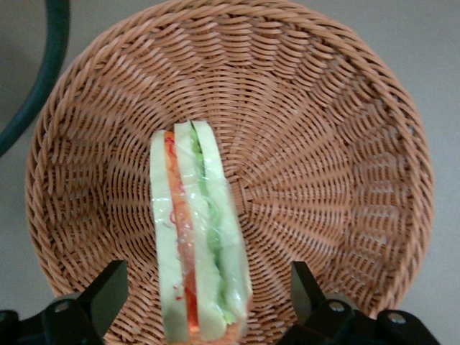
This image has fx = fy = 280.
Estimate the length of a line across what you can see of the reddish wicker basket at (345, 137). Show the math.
Actual size ~ 28.7 cm
Edges: (26, 172), (431, 172)
Size in pixels = 431 - 26 = 405 px
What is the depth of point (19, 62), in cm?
24.3
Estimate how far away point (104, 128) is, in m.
0.226
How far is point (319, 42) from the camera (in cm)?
18.7
